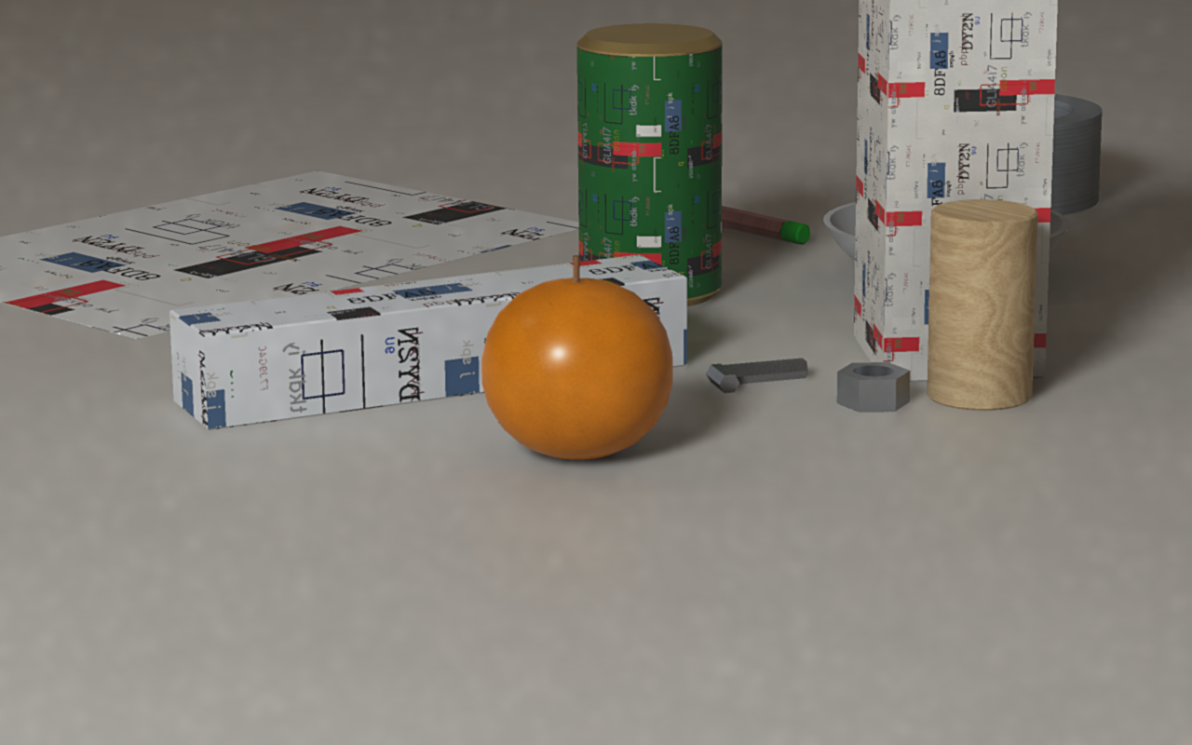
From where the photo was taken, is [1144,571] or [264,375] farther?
[264,375]

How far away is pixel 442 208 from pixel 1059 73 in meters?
0.550

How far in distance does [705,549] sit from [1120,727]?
0.657 feet

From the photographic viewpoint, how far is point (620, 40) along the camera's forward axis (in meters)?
1.333

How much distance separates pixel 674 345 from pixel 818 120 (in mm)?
561

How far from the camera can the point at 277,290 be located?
1397 mm

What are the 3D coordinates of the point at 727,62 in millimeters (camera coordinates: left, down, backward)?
(-88, -207, -1993)

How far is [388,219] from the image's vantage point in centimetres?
154.1

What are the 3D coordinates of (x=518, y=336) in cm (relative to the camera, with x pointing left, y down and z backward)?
(2.9, -1.3, -110.9)

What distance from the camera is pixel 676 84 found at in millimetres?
1327

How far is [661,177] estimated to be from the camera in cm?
133.6

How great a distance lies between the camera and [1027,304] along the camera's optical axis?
1.191m

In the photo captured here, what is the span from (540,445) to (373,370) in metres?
0.111

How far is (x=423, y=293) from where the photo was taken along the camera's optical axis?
4.027 ft

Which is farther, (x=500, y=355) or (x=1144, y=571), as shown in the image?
(x=500, y=355)

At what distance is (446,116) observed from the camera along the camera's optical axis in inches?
71.44

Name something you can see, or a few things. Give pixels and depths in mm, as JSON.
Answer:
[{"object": "can", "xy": [652, 149], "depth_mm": 1332}, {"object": "cylinder", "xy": [982, 304], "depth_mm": 1183}]

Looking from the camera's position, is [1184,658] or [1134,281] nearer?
[1184,658]
